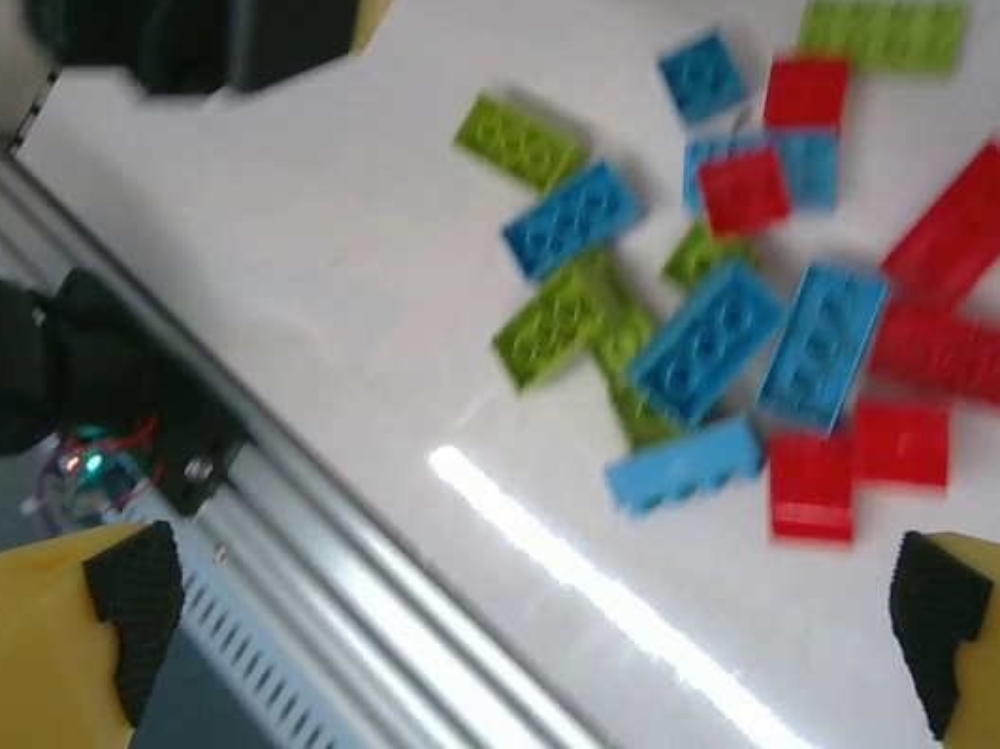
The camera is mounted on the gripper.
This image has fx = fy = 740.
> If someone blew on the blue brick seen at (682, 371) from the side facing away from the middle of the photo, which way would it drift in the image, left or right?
left
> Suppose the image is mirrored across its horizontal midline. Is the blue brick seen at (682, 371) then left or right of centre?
right
